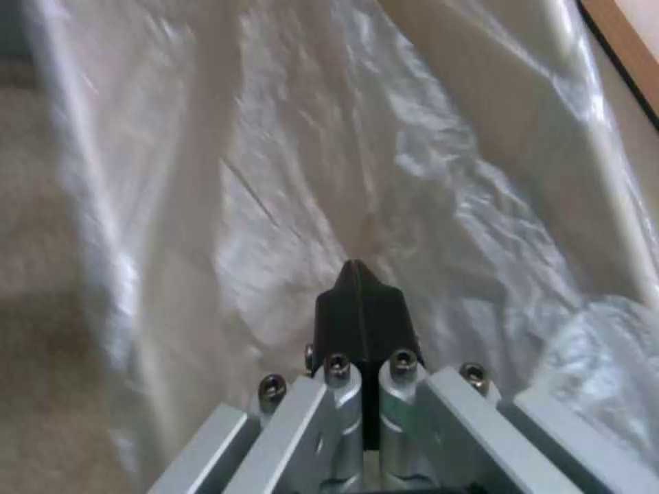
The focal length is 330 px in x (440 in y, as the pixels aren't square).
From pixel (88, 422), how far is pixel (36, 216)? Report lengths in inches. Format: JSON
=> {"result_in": 7.8}
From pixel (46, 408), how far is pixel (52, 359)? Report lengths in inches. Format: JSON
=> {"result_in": 1.5}
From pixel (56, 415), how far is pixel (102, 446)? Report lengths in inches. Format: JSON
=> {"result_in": 2.1}
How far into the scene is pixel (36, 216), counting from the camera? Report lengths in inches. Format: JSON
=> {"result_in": 15.8}
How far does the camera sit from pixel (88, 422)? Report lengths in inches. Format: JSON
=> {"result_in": 14.3}
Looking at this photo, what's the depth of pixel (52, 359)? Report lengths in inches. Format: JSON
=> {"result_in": 14.4}
